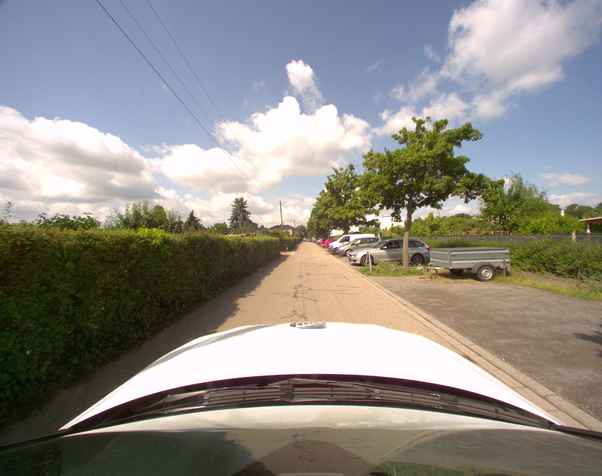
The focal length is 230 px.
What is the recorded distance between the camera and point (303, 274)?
32.2ft

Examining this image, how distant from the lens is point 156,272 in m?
3.78

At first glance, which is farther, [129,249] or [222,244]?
[222,244]

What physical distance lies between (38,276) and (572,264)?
12.9 metres

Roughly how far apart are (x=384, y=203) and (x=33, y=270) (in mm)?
12643

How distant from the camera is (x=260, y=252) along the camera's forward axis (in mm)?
12699

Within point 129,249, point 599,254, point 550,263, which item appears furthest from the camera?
point 550,263

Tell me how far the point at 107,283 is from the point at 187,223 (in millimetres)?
10755

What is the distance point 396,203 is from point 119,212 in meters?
14.0

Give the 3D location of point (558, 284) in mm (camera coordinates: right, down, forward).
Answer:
(7382, 1366, 6554)

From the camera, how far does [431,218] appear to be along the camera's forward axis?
1110 inches

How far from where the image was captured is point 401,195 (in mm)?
10328

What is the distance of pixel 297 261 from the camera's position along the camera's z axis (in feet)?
51.5

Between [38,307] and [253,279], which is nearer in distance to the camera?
[38,307]

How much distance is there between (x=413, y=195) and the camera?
458 inches

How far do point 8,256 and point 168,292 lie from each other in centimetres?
236

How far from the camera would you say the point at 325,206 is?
967 inches

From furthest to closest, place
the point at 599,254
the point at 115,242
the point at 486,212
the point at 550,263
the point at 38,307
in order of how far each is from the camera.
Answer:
the point at 486,212 > the point at 550,263 > the point at 599,254 > the point at 115,242 > the point at 38,307

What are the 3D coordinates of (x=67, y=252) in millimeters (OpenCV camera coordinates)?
(-2524, 167, 2396)

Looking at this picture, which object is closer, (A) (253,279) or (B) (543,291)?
(B) (543,291)

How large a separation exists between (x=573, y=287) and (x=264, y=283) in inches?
344

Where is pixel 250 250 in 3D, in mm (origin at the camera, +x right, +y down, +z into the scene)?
(-2487, 642, 10243)

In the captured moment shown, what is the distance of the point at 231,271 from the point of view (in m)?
8.13
